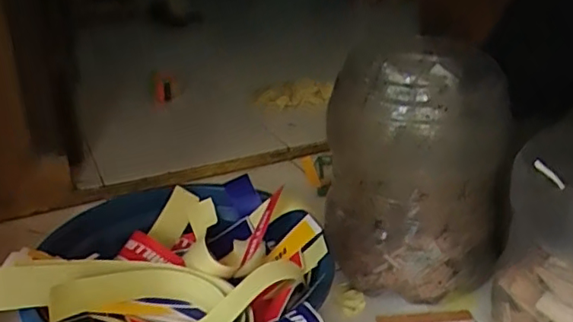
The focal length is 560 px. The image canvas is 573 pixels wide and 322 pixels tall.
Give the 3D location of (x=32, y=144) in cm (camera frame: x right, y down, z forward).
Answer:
(-40.8, -2.7, 89.9)

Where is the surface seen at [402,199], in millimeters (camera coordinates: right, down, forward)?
(151, 49, 728)

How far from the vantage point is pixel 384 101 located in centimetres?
69.0

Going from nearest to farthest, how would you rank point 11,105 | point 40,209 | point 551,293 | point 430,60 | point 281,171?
point 551,293 → point 11,105 → point 430,60 → point 40,209 → point 281,171

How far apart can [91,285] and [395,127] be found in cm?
39.8

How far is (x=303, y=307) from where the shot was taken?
1.885 ft

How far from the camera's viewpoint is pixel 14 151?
0.844m

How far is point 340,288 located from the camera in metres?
0.814

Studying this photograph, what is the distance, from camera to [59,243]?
73.1 centimetres

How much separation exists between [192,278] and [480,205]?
0.380 m

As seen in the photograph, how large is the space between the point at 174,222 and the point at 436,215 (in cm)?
35.8

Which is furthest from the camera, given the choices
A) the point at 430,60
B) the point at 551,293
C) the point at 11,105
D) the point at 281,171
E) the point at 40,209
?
the point at 281,171

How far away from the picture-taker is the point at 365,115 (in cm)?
70.9

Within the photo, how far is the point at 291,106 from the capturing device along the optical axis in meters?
1.430

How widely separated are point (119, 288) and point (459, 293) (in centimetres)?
47.6

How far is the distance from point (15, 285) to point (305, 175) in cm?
68.9

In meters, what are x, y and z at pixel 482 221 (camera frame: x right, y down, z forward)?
(0.260, 0.081, 0.743)

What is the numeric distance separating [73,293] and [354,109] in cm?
40.2

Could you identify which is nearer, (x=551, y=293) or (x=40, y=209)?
(x=551, y=293)

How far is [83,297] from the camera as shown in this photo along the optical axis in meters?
0.613

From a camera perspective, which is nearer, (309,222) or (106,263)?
(106,263)

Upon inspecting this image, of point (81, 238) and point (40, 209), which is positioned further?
point (40, 209)

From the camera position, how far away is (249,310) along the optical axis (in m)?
0.630
